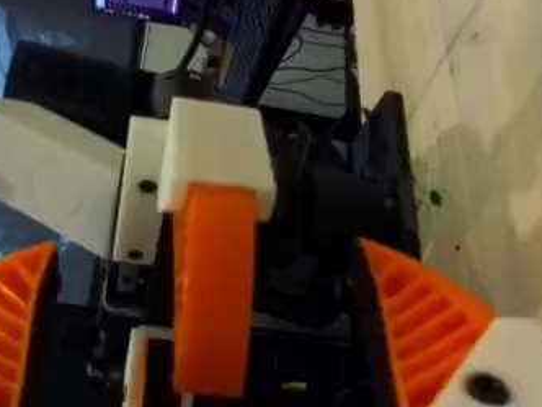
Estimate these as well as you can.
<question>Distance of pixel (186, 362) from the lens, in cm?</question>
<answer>16.2 cm.</answer>
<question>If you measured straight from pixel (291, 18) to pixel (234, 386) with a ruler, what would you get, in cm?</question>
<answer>77.6 cm.</answer>
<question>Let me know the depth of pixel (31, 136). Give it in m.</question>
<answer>0.267 m.</answer>
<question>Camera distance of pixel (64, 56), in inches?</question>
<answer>12.3 in.</answer>
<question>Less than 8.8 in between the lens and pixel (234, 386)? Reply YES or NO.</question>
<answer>YES.</answer>
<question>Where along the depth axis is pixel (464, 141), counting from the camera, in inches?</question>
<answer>14.6 in.</answer>
